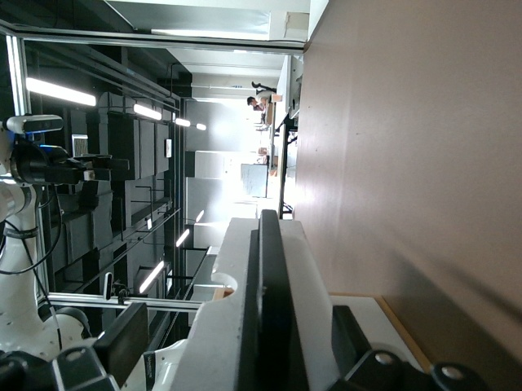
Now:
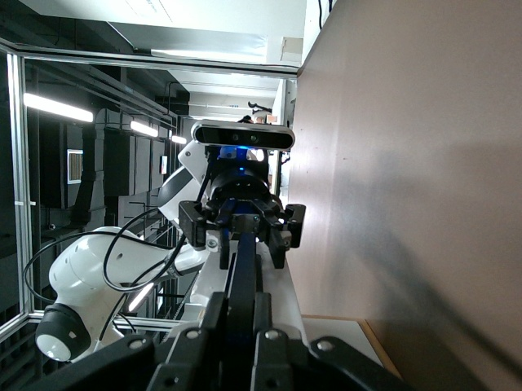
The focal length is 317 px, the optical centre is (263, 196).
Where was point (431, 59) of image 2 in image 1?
[457, 20]
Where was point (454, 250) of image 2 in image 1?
[483, 221]
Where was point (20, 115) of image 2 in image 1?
[24, 100]
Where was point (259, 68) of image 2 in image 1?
[263, 43]
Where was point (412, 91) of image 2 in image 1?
[434, 57]
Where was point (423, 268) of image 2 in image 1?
[447, 241]
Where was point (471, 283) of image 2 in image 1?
[502, 254]
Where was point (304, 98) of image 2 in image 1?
[312, 74]
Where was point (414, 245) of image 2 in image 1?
[437, 218]
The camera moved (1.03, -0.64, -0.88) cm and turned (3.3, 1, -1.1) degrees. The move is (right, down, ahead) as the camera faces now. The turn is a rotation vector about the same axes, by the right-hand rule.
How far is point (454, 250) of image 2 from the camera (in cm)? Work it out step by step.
Match in image 1: (483, 221)
Lens distortion: small
With the camera's turn undone = (483, 221) rotated by (-3.3, -1, 1.1) degrees = (476, 243)
Disparity in x = 476 − 454 = 22 px
Pixels from centre = 476 − 263 = 213 px
Depth = (focal length × move right − pixels from centre × move ahead) ÷ disparity = (317 × 1.03 − 213 × (-0.88)) ÷ 22 = (326.51 − (-187.44)) ÷ 22 = 513.95 ÷ 22 = 23.4 cm
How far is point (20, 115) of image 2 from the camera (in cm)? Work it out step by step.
Match in image 1: (24, 100)
Lens distortion: small
With the camera's turn undone = (24, 100) rotated by (-3.3, -1, 1.1) degrees = (21, 114)
Disparity in x = 21 − 20 = 1 px, too small to triangulate
Depth by eye ≈ 138.5 cm
